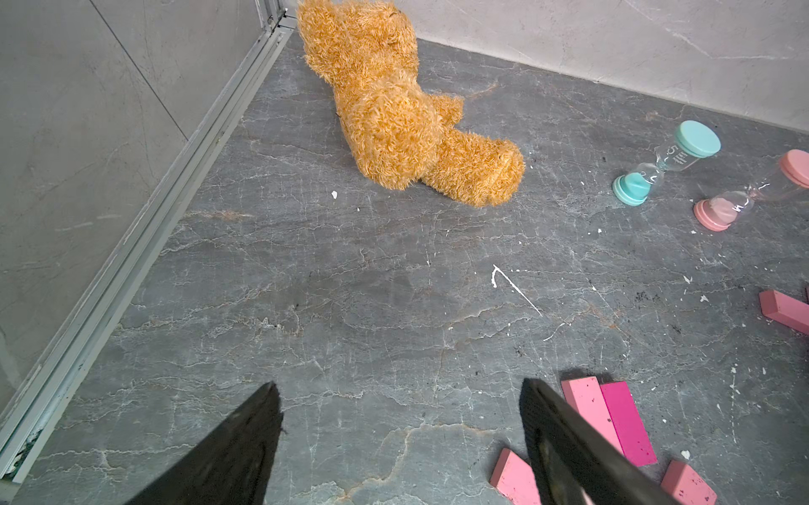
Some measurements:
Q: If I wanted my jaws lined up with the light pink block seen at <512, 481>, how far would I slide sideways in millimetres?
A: 87 right
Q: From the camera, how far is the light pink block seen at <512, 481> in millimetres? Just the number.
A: 226
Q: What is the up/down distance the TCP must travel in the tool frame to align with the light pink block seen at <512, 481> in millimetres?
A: 174 down
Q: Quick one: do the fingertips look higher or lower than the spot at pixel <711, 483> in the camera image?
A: higher
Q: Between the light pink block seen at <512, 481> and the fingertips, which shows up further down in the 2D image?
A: the light pink block seen at <512, 481>
